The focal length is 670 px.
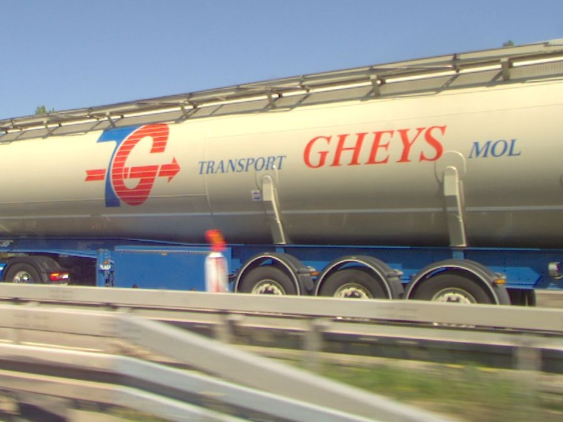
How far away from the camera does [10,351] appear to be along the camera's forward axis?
24.3 feet

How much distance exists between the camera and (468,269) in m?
8.99

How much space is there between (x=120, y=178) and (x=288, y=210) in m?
3.17

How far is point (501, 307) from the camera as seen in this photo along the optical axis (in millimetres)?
5699

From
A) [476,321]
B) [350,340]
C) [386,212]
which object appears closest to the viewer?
[476,321]

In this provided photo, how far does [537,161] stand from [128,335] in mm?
6136

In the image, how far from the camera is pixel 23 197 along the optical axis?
41.5 feet

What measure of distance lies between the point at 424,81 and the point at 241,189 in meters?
2.99

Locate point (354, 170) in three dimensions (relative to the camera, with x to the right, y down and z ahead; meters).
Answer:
(0.97, -0.54, 9.78)

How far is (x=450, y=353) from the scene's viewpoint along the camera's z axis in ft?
19.9

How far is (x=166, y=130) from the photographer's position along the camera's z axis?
11.3 m

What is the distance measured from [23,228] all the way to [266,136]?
601 centimetres

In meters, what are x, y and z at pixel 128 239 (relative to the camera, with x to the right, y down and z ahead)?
(-2.82, 0.52, 12.12)

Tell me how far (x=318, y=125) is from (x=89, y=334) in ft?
20.5

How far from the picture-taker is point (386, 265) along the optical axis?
1007 cm

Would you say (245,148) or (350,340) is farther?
(245,148)

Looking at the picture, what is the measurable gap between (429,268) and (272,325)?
402 centimetres

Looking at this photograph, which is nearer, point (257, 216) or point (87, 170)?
point (257, 216)

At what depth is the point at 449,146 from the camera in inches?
362

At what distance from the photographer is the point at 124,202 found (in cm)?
1161

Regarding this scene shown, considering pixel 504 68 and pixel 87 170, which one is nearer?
pixel 504 68

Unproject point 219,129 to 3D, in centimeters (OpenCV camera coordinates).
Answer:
(-100, -127, 1082)

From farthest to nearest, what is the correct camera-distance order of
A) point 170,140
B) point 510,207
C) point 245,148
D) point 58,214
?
point 58,214, point 170,140, point 245,148, point 510,207
